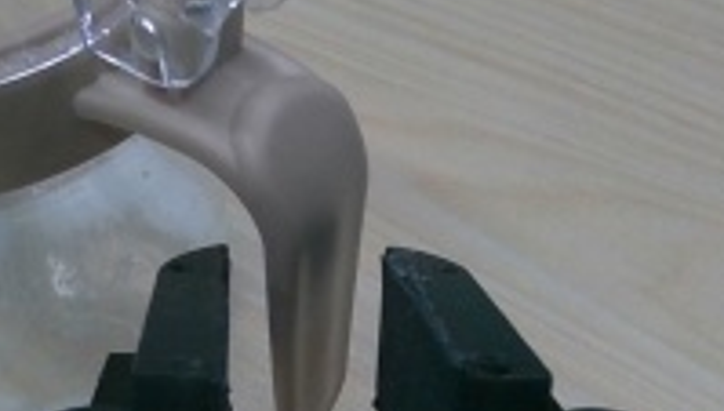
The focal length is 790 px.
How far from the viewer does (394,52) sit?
0.23 meters

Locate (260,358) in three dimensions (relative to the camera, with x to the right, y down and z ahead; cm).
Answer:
(-2.2, 3.3, 16.7)

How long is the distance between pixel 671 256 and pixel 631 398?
0.136ft

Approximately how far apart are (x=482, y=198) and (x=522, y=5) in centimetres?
8.0

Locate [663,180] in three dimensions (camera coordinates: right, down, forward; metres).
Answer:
(0.075, -0.006, 0.214)

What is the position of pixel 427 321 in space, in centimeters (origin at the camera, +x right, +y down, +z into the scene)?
(0.7, 1.3, 8.7)

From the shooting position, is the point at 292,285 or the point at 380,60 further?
the point at 380,60

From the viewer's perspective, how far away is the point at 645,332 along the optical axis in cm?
18.3

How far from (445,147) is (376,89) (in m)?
0.03

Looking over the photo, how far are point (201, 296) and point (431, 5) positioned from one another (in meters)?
0.18

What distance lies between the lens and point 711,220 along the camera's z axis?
207 millimetres

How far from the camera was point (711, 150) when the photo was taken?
0.731 ft

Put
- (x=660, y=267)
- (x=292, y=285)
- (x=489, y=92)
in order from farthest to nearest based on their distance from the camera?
1. (x=489, y=92)
2. (x=660, y=267)
3. (x=292, y=285)

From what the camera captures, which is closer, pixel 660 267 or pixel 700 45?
pixel 660 267

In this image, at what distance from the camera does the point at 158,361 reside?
7.5cm

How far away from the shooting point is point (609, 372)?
0.18 metres

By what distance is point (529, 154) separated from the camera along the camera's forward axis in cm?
21.4

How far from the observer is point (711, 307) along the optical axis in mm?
190

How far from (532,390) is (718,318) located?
0.13m

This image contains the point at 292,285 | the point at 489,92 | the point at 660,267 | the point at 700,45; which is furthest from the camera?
the point at 700,45

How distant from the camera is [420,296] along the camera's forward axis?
9.3 cm

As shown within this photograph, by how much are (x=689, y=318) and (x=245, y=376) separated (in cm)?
10.0

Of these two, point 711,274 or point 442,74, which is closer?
point 711,274
